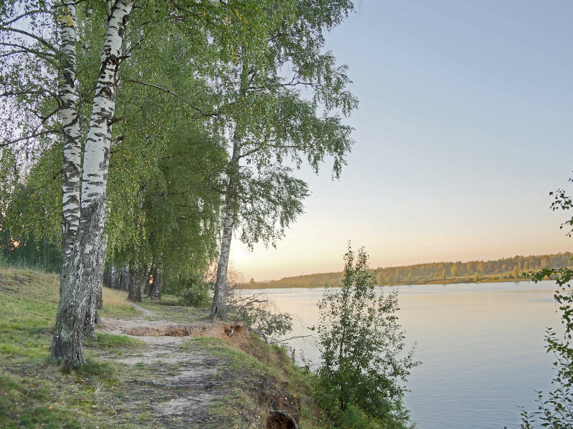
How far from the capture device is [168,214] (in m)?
19.3

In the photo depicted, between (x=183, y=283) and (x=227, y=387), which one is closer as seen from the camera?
(x=227, y=387)

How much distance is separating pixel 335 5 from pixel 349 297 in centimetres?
1061

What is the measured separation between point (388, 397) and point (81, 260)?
921 centimetres

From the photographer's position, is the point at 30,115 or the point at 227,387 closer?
the point at 227,387

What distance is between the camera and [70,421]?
514 centimetres

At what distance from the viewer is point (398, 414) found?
1309 cm

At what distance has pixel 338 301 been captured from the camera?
509 inches

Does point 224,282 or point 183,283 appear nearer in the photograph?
point 224,282

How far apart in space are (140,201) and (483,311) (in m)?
40.6

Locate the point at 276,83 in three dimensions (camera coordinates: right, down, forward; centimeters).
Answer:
(-36, -470, 1584)

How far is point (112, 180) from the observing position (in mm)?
10818

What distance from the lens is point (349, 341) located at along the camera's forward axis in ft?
41.8

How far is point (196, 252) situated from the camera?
20576mm

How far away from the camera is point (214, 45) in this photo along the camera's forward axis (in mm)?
10679

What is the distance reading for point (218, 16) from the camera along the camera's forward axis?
8.00 metres

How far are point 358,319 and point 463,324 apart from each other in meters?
27.8

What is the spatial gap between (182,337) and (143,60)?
25.0 feet

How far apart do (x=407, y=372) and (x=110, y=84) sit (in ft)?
32.3

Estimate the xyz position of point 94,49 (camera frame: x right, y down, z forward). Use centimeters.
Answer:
(-524, -451, 1208)

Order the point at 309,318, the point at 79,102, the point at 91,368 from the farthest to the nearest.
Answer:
1. the point at 309,318
2. the point at 79,102
3. the point at 91,368

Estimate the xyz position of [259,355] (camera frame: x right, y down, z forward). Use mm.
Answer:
(-911, 4695, 14710)

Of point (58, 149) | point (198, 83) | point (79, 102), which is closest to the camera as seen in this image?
point (79, 102)
